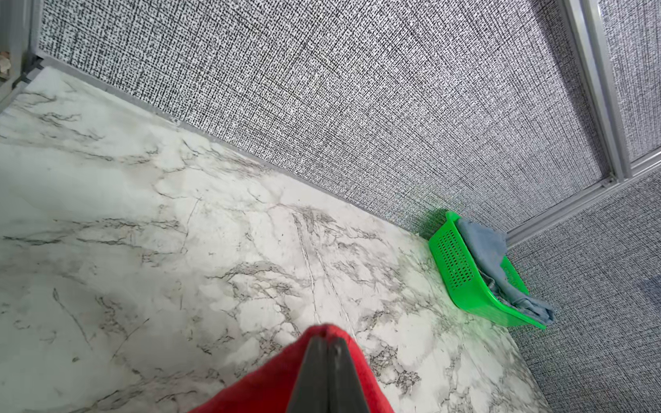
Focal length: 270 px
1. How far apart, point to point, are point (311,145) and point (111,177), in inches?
12.9 inches
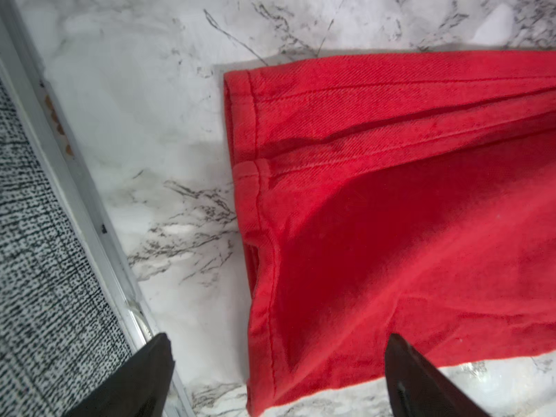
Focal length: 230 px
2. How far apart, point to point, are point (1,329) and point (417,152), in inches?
10.4 inches
